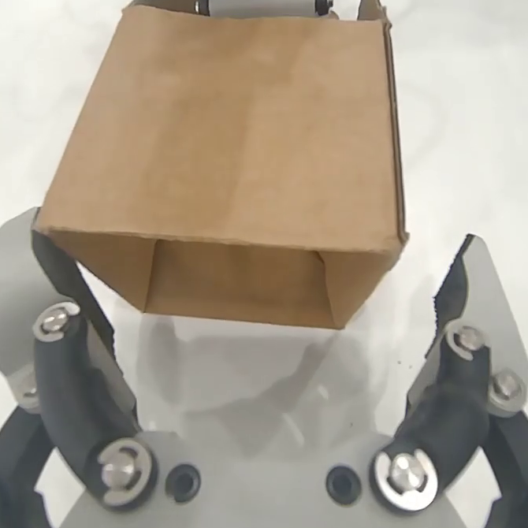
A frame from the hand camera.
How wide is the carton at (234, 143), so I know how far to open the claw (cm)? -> 8.5 cm
